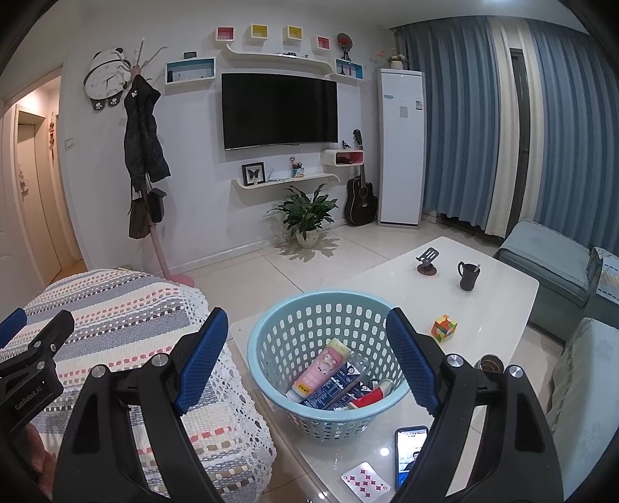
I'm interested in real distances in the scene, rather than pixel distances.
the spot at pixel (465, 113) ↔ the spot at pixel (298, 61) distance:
173 cm.
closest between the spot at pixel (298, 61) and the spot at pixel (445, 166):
The spot at pixel (298, 61).
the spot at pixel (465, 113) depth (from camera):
176 cm.
